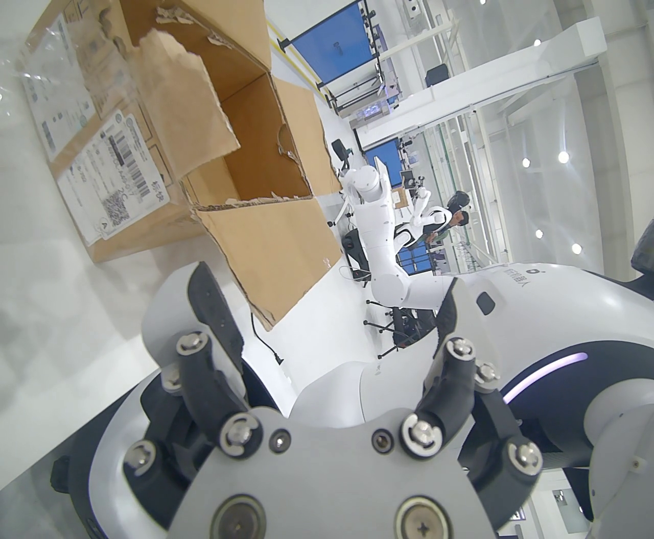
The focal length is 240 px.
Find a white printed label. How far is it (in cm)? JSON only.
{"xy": [112, 184], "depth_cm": 18.5}
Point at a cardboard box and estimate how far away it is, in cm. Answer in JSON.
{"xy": [150, 152], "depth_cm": 16.8}
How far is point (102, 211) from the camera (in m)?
0.197
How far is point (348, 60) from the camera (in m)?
3.349
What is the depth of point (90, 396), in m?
0.219
